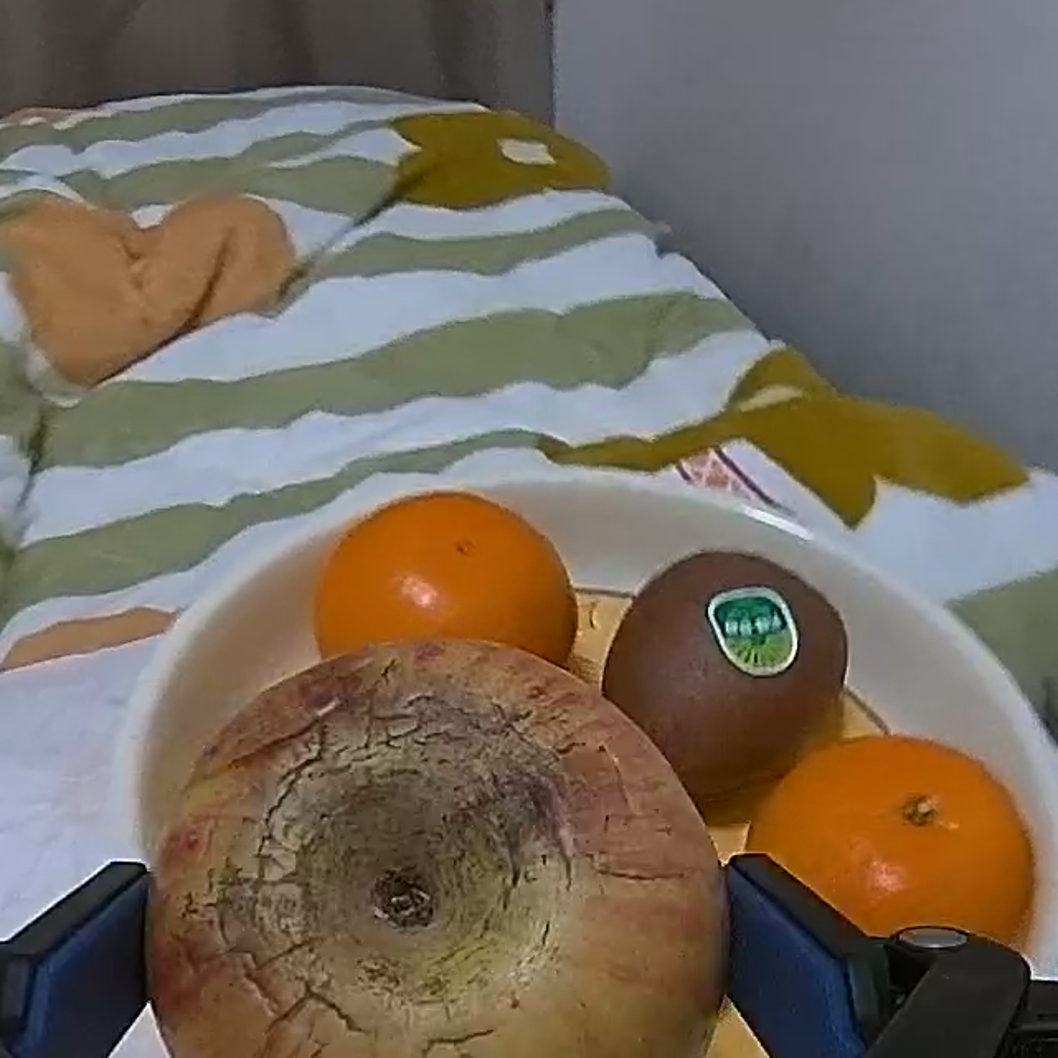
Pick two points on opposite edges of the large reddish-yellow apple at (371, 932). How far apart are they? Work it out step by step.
Real span ~ 6.3 cm
Edge pixels: (150, 941), (727, 918)
Apparent span = sqrt((727 - 150)**2 + (941 - 918)**2) = 577 px
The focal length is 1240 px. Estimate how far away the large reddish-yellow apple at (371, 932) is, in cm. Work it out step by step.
Distance from the camera = focal length * real span / apparent span = 1240 * 6.3 / 577 = 13.5 cm
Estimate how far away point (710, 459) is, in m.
0.400
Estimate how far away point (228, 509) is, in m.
0.663
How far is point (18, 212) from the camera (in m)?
0.857
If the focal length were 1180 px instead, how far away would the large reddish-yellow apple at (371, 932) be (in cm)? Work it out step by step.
Distance from the camera = focal length * real span / apparent span = 1180 * 6.3 / 577 = 12.9 cm
